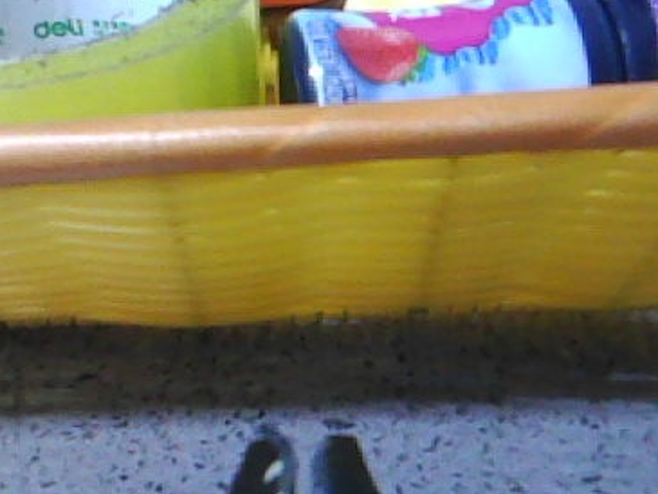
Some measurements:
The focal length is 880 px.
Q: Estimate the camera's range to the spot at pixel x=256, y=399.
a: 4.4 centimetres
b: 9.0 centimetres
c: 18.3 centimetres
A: c
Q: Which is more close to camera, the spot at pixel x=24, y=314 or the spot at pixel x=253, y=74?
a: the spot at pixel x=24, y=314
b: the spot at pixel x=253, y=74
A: a
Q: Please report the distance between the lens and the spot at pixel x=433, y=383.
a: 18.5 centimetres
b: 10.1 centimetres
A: a
